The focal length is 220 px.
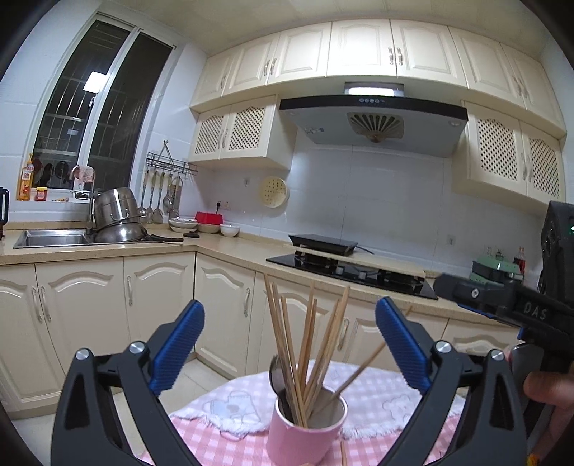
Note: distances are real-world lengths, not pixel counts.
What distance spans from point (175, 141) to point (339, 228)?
1371 millimetres

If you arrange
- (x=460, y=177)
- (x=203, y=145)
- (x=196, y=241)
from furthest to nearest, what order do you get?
(x=203, y=145)
(x=196, y=241)
(x=460, y=177)

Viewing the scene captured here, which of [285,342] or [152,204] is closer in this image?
[285,342]

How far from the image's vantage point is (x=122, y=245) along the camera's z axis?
0.782 m

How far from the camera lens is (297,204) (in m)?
1.496

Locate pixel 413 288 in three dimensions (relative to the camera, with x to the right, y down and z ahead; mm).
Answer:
(531, 208, 821)

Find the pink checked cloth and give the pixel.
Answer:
(215,441)

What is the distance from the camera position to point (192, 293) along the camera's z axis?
1.153 meters

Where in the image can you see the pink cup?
[305,432]

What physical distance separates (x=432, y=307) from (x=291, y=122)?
4.525ft

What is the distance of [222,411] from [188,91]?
77.21 inches

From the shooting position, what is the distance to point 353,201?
132.3 centimetres

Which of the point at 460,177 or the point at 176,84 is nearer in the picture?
the point at 460,177

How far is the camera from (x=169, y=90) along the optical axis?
3.943 feet

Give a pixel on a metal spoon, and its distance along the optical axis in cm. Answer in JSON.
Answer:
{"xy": [277, 372], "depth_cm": 21.0}

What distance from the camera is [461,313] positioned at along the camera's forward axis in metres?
0.576

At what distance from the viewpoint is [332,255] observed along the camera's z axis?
0.932m

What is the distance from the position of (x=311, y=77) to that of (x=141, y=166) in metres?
1.247

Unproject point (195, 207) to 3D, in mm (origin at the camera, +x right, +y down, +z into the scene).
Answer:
(-797, -280, 1744)

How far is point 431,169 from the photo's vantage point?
1090 mm
